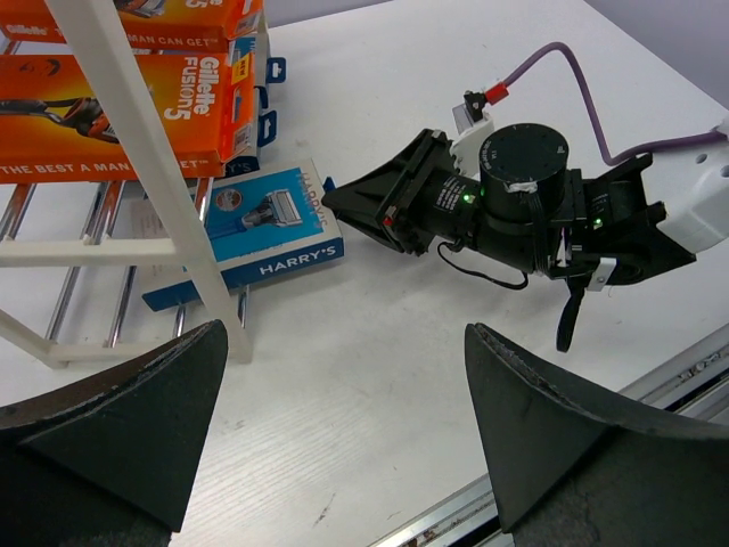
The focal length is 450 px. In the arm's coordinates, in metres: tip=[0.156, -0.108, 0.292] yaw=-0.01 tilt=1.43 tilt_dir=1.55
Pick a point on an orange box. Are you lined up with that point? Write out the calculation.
Orange box: at (188, 25)
Spot straight below the gripper: (336, 466)
Offset right in the picture ≈ -0.131 m
Offset up in the picture ≈ 0.282 m
Picture right, in the arm's axes = (cos(yaw), sin(yaw)) = (cos(-0.01), sin(-0.01)) = (1.000, -0.010)
Picture up, in the arm's axes = (-sin(yaw), cos(yaw)) = (0.010, 1.000)
Move = offset right × picture right + offset up × picture up = -0.131 × (1.000, -0.010) + 0.282 × (0.010, 1.000) = (-0.128, 0.283) m
New position = tip + move = (0.156, -0.108) + (-0.128, 0.283) = (0.028, 0.175) m
Distance to move = √((-0.128)² + 0.283²) = 0.311 m
Lined up (within 0.02 m)? 0.311 ≥ 0.02, so no
